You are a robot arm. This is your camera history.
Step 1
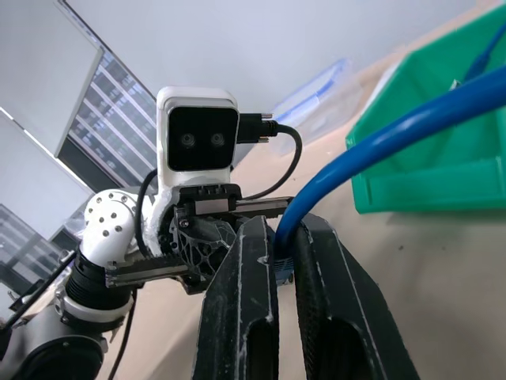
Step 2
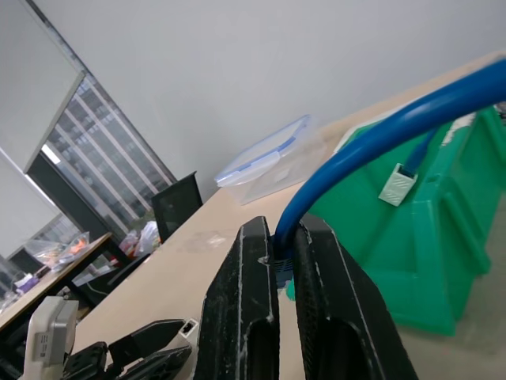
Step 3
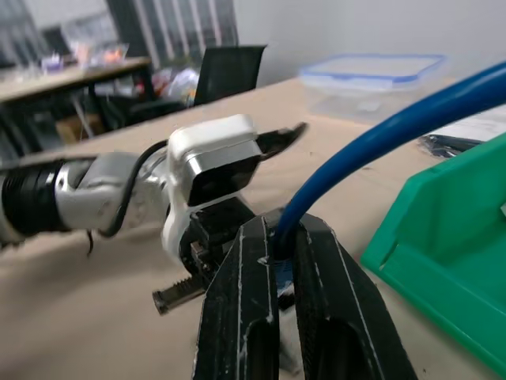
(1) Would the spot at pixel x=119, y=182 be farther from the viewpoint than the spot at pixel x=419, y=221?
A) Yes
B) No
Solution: A) Yes
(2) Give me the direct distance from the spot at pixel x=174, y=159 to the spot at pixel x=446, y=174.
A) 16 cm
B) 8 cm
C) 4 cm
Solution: A) 16 cm
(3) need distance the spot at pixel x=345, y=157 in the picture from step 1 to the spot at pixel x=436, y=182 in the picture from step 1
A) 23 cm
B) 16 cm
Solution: B) 16 cm
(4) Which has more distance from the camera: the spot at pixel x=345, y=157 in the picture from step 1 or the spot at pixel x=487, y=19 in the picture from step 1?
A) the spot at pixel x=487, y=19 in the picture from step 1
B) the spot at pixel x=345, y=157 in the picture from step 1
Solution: A) the spot at pixel x=487, y=19 in the picture from step 1
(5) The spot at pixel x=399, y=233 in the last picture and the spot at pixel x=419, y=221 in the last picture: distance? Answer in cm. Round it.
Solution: 2 cm
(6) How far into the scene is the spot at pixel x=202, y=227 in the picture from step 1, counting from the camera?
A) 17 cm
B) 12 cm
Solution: A) 17 cm
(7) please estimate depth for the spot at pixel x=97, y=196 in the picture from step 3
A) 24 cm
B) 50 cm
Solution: A) 24 cm
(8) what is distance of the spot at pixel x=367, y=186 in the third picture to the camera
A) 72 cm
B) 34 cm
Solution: B) 34 cm
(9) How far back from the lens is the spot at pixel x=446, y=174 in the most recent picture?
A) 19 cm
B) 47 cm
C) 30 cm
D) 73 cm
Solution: A) 19 cm
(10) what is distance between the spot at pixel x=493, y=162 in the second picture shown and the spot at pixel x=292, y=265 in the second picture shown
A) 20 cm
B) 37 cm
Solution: A) 20 cm
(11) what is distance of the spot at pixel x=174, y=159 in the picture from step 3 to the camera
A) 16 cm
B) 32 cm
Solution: A) 16 cm
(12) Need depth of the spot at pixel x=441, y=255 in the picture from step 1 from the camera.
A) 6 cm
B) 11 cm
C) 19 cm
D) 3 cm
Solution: C) 19 cm
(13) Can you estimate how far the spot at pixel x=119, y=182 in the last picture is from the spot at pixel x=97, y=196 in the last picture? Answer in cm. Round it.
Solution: 2 cm
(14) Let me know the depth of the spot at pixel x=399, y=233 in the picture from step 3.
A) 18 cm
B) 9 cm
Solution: A) 18 cm
